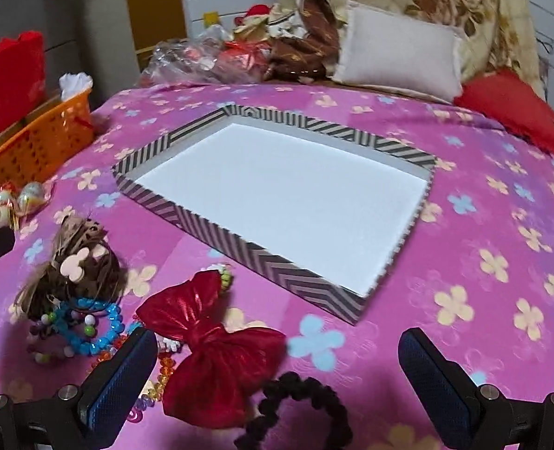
Tell me the distance between the camera and the spot at (504, 247).

Somewhere near 230 millimetres.

Is the distance from the camera to the spot at (459, 109) smaller than the distance from the camera to the spot at (319, 346)? (yes/no)

No

Checking: how far is the spot at (243, 94) from the spot at (459, 109)?

Straight line: 500 millimetres.

Which is the closer of the two, the spot at (391, 233) or the spot at (360, 400)?

Going with the spot at (360, 400).

